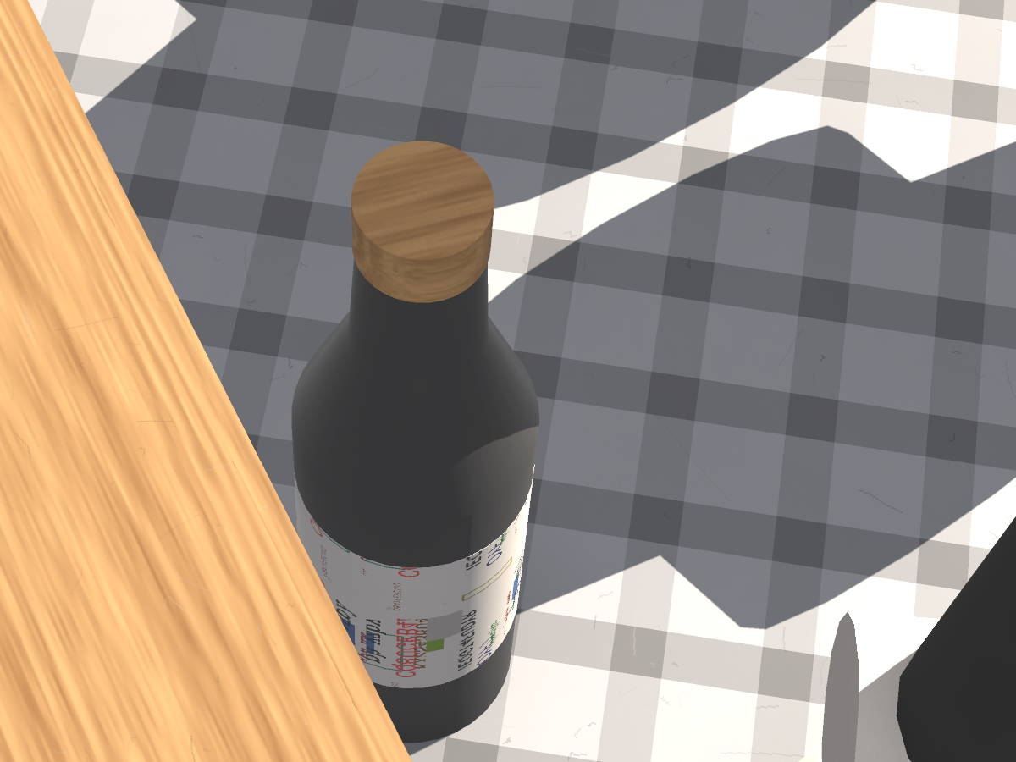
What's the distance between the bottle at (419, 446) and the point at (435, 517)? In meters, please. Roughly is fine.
0.02 metres
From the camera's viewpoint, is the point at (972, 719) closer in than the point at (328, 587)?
yep
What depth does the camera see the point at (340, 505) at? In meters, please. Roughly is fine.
0.60 metres
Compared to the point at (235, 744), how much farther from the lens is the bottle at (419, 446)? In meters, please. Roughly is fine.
0.20 metres
